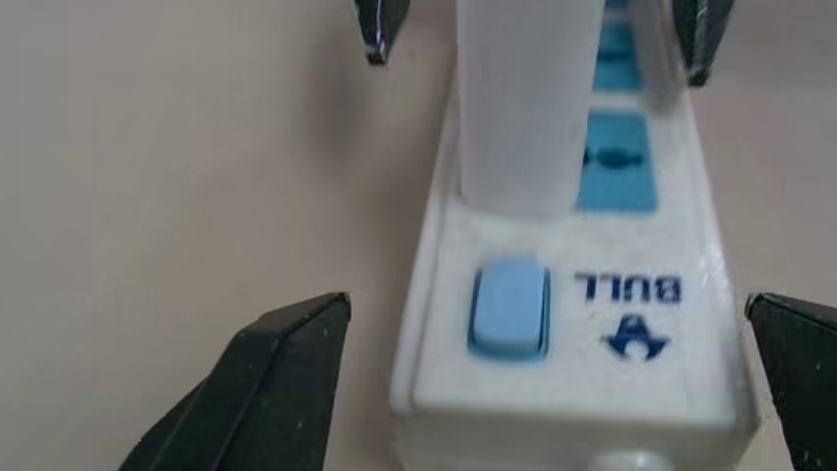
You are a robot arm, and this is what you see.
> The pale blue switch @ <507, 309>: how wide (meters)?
approx. 0.012 meters
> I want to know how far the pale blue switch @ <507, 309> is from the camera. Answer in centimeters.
approx. 9.6 centimeters
